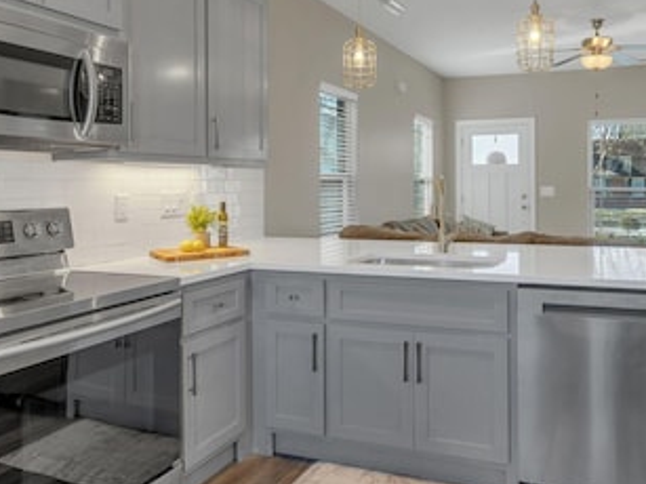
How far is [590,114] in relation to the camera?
707cm

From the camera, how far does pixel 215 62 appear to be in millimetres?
2979

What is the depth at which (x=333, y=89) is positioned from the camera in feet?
16.2

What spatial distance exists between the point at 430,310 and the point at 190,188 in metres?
1.56

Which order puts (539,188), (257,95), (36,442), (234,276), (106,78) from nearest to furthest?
(36,442) < (106,78) < (234,276) < (257,95) < (539,188)

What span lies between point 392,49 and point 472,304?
4.38 meters

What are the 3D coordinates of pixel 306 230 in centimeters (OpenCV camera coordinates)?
(-10, -11, 457)

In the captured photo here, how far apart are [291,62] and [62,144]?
7.77 feet

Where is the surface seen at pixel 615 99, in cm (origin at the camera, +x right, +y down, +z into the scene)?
(365, -177, 689)

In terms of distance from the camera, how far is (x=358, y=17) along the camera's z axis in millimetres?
5126

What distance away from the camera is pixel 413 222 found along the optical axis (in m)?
5.75

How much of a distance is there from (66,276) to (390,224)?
3324 millimetres

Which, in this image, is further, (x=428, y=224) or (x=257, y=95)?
(x=428, y=224)

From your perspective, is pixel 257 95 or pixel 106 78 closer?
pixel 106 78

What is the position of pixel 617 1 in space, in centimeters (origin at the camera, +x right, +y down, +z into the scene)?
(237, -194, 437)

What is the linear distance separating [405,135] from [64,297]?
16.5 feet

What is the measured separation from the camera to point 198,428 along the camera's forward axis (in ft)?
8.58

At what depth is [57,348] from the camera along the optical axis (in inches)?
75.3

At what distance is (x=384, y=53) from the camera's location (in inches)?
234

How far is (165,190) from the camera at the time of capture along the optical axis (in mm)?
3217

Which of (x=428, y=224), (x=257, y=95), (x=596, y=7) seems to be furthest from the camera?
(x=428, y=224)

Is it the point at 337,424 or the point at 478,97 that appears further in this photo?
the point at 478,97

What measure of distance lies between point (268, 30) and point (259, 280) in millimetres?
1672
